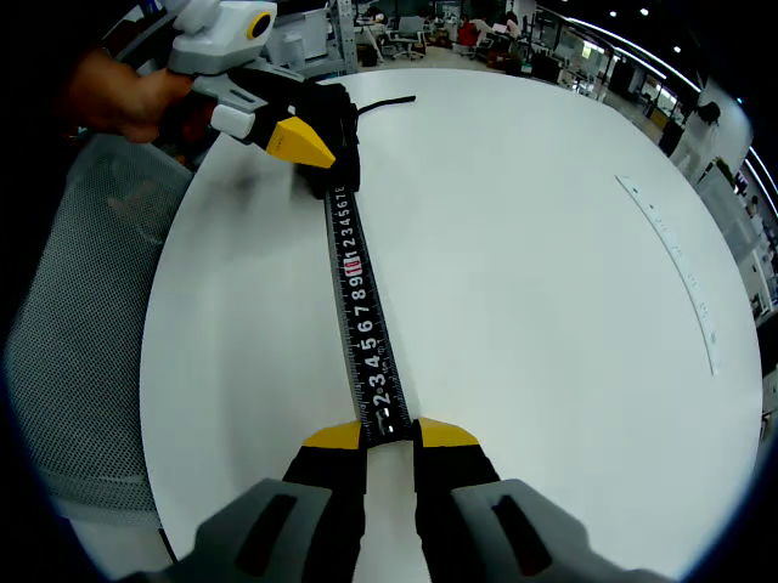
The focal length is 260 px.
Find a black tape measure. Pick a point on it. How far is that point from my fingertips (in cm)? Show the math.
Where the fingertips would meet: at (400, 417), depth: about 12.5 cm
Black tape measure: at (377, 389), depth: about 11.6 cm
Forward = object depth - fingertip depth = 11.6 - 12.5 = -0.9 cm
Right of the fingertips: about -1.1 cm
Down from the fingertips: about -2.0 cm
Straight-line distance = sqrt(forward^2 + right^2 + down^2) = sqrt((-0.9)^2 + (-1.1)^2 + (-2.0)^2) = 2.5 cm
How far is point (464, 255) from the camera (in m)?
0.168
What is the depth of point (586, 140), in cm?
26.8
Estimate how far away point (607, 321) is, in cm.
14.2
